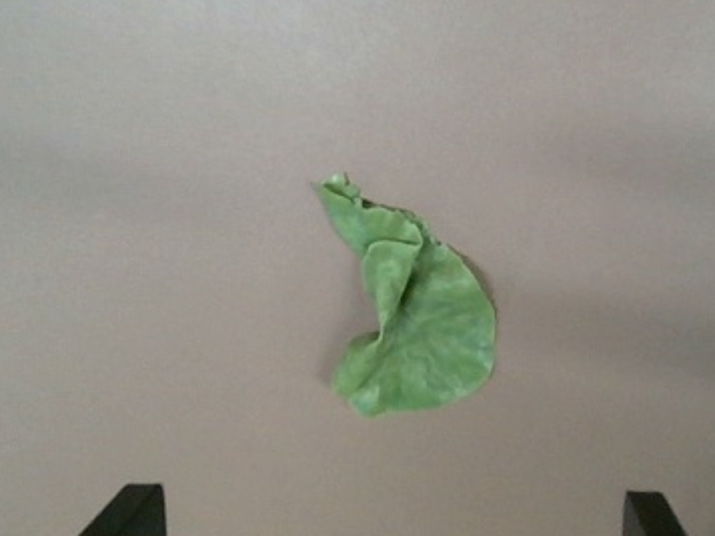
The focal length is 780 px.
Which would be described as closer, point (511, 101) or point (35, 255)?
point (511, 101)

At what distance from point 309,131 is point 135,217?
0.377 feet

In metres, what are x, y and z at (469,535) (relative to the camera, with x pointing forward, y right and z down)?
(0.480, 0.070, 0.165)

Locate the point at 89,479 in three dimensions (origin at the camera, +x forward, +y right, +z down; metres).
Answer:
(0.512, -0.166, 0.132)

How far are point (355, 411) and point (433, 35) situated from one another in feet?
0.73

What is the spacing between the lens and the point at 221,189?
451mm

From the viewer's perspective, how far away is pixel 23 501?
20.63 inches

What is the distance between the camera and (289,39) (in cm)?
42.3

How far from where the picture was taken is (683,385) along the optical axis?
43.4cm

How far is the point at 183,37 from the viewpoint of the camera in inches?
17.01

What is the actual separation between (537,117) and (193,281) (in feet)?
0.72

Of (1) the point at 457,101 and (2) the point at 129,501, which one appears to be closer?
(2) the point at 129,501

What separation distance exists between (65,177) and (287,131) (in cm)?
13.4

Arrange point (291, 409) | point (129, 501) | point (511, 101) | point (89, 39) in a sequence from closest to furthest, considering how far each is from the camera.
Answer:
point (129, 501) → point (511, 101) → point (89, 39) → point (291, 409)

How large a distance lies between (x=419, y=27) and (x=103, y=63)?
0.582ft

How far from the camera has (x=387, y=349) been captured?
0.45 m

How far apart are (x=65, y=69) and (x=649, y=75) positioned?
12.68 inches

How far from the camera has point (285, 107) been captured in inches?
17.03

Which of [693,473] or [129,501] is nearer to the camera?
[129,501]

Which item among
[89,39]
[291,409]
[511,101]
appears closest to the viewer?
[511,101]

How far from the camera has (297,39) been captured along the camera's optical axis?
1.384ft

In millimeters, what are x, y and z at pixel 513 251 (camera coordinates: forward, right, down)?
(432, 88, -10)

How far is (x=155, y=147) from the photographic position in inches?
17.74
